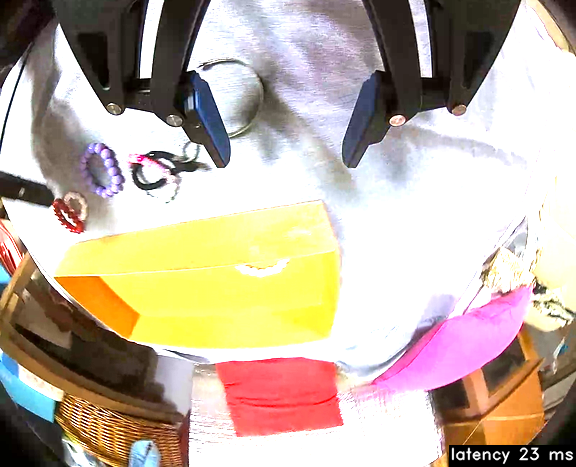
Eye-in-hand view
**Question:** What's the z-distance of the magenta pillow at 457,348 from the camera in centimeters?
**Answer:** Approx. 25.8 centimetres.

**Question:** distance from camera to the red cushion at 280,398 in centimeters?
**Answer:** Approx. 55.7 centimetres.

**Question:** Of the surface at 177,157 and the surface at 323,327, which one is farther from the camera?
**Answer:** The surface at 323,327.

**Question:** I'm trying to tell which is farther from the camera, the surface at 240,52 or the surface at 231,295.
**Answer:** The surface at 231,295.

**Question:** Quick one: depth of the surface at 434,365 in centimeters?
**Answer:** Approx. 29.7 centimetres.

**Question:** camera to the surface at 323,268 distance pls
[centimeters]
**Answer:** Approx. 26.2 centimetres.

